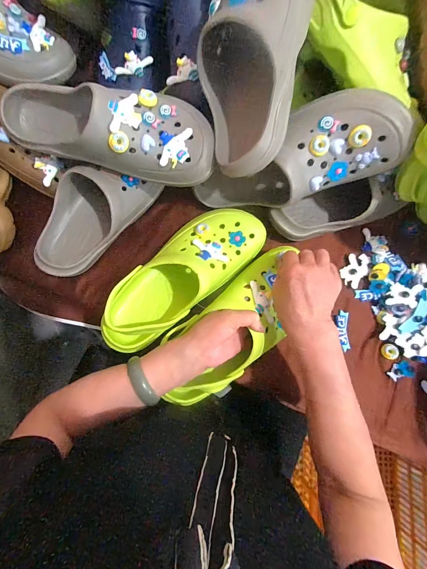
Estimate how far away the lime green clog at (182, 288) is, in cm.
41.0
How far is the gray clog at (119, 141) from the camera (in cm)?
34.9
